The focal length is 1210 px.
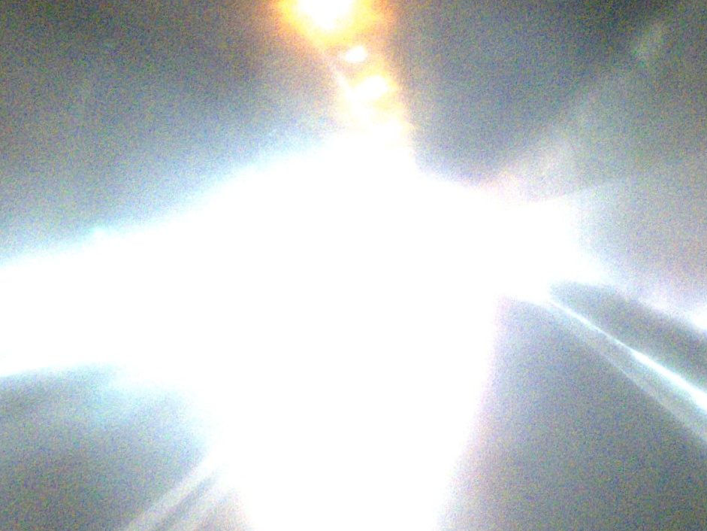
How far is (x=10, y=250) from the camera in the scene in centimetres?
1881

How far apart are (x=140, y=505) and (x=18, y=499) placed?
1534 millimetres

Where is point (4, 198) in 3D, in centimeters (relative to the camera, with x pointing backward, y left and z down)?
(-1861, 512, -95)

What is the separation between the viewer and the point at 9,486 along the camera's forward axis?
5.97 meters

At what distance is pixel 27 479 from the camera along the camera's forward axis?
5888 mm

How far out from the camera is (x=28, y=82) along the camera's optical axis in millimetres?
18686

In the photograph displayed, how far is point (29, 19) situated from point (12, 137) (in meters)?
1.71

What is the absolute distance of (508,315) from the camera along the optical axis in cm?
2949

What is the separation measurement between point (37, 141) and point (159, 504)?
1329 centimetres

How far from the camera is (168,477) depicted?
25.0 ft

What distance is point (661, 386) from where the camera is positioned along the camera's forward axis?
12.1 meters

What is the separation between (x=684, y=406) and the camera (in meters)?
10.5

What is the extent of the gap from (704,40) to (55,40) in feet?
31.8

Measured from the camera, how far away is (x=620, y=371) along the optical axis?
45.5 feet

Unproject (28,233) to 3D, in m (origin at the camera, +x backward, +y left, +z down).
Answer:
(-20.09, 5.15, -0.49)

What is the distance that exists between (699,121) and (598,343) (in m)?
3.61

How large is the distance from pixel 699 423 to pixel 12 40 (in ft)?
39.3

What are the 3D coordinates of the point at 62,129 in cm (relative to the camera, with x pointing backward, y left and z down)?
(-2109, 485, -218)
